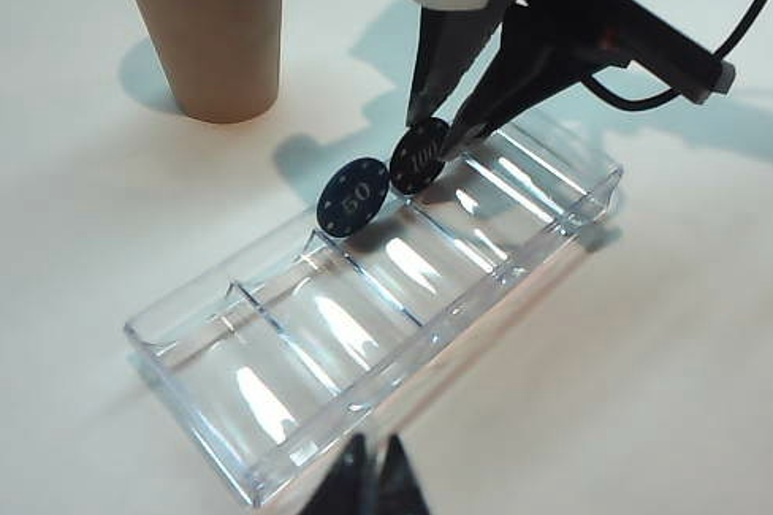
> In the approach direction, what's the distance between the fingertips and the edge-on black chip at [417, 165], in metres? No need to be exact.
0.22 metres.
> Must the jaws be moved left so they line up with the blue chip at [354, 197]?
Yes.
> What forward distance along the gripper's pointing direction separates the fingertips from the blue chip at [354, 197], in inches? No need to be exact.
8 inches.
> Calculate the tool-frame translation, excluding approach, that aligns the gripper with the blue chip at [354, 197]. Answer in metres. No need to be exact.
Left: 0.03 metres; down: 0.07 metres.
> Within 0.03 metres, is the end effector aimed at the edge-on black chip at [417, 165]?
No.
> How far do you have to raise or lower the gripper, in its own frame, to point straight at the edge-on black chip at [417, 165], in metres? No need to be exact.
Down: 0.07 metres.
